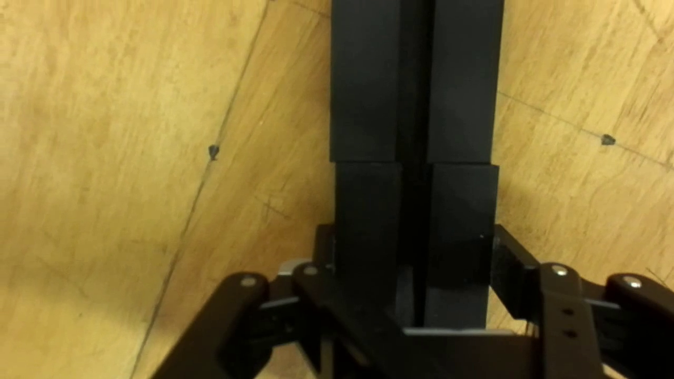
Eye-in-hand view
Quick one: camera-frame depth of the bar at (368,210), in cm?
14.3cm.
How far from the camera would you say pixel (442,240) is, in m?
0.148m.
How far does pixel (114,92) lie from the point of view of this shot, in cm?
15.7cm.
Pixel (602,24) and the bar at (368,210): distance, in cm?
12.4cm.
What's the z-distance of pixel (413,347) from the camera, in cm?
8.0cm.
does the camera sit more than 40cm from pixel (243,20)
No.
